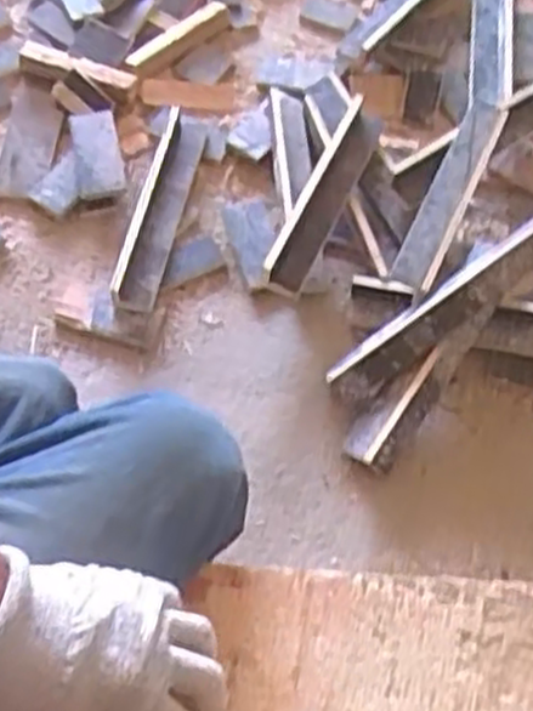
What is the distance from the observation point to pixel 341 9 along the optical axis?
186.6 cm

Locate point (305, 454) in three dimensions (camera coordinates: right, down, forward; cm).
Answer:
(5.7, 14.4, 142.6)

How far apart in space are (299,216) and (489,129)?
1.138ft

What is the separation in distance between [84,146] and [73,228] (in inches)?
5.49

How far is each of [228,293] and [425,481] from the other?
42.9cm

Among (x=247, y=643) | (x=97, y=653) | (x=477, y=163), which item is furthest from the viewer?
(x=477, y=163)

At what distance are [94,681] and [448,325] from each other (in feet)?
3.212

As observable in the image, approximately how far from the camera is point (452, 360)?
140.2cm

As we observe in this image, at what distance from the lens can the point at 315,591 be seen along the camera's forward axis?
64.7 centimetres

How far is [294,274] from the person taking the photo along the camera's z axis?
1.477 meters

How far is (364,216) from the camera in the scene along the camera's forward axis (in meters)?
1.600

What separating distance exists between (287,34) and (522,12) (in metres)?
0.452

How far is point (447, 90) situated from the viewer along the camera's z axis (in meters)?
1.761

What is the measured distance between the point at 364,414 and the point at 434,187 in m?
0.371

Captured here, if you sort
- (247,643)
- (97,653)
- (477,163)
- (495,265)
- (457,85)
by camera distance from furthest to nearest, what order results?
(457,85) → (477,163) → (495,265) → (247,643) → (97,653)

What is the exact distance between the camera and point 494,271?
1.392m

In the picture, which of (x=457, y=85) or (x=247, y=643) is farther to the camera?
(x=457, y=85)

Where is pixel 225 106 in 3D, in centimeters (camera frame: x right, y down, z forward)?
(-7.5, -45.3, 175.1)

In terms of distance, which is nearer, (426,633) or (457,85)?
(426,633)

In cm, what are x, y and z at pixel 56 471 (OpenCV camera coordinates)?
(-13.2, 7.3, 60.9)

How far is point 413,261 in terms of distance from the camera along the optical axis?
4.783 feet

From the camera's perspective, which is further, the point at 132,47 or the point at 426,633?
the point at 132,47

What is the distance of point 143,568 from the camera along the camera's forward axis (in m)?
0.577
